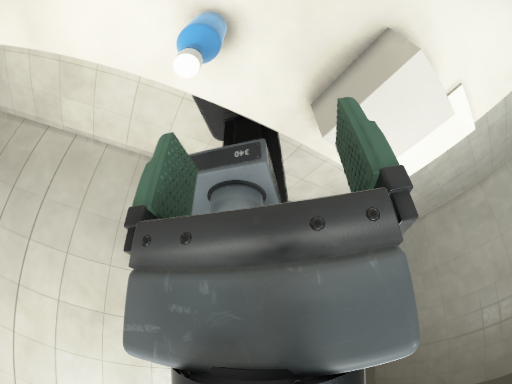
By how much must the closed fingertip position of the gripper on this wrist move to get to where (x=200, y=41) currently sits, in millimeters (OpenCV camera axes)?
(-61, -128, 62)

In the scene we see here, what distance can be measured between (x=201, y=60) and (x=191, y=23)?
2.92 inches

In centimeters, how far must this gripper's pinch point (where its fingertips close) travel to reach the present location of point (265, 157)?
35.4

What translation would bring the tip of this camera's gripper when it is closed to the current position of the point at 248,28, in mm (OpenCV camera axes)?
(-13, -218, 142)

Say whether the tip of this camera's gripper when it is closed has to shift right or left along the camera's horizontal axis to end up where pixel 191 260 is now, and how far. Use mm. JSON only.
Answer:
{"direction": "left", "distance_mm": 22}

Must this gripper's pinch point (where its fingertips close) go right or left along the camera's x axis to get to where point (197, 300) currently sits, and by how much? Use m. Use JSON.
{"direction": "left", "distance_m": 0.018}

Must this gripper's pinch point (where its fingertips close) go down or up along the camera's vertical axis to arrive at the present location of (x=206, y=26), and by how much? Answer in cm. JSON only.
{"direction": "up", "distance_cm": 15.3}

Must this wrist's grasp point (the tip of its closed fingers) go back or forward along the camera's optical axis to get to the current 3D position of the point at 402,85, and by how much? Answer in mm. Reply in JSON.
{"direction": "forward", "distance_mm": 118}

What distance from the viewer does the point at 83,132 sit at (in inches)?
50.60

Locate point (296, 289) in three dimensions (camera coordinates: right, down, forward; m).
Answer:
(0.011, 0.026, 0.053)

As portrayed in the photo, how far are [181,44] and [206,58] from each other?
3.4 cm

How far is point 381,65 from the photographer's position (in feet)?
0.830

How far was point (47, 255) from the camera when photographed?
2.762 ft

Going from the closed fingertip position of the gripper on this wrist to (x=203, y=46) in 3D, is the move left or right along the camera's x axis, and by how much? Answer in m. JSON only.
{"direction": "left", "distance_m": 0.058}

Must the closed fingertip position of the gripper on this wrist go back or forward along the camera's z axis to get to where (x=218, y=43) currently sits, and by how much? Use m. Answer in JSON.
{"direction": "forward", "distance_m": 0.082}

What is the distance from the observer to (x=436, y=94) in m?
0.246

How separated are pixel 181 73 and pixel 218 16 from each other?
143 millimetres

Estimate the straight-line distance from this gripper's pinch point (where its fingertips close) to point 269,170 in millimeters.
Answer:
373

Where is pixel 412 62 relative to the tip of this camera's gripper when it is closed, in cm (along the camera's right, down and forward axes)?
(21.7, -14.7, 8.3)

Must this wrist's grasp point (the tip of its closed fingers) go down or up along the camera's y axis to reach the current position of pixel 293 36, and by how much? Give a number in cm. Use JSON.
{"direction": "up", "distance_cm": 21.3}
